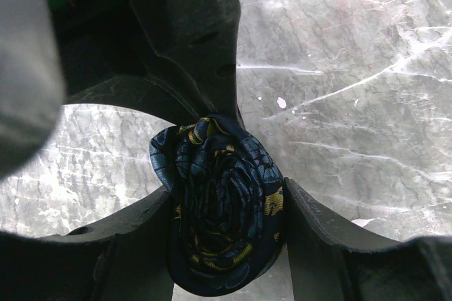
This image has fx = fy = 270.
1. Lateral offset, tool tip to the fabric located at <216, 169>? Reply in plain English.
It's 0.9 centimetres to the left.
